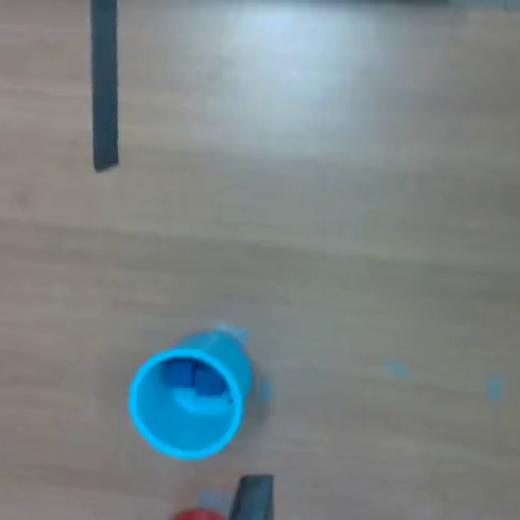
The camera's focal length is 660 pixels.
Q: how wide would u say the blue cup at (191, 389) is
Reply in plain English.
A: The width across the blue cup at (191, 389) works out to 10.6 centimetres.
Q: Checking: how far is the blue cup at (191, 389) from my camera right now? Reply in plain English.
A: From where the picture was taken, the blue cup at (191, 389) is about 64.3 centimetres away.
